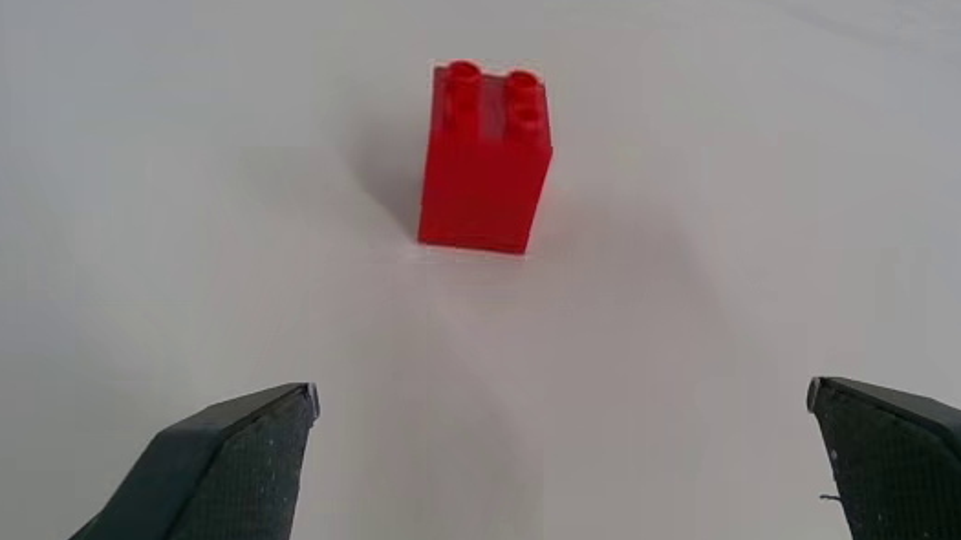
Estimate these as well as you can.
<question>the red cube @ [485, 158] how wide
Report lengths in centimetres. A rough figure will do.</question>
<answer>I'd estimate 3 cm.</answer>
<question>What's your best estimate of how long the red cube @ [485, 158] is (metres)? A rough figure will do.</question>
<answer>0.05 m.</answer>
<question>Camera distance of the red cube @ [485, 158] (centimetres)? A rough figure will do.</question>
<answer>Looks like 18 cm.</answer>
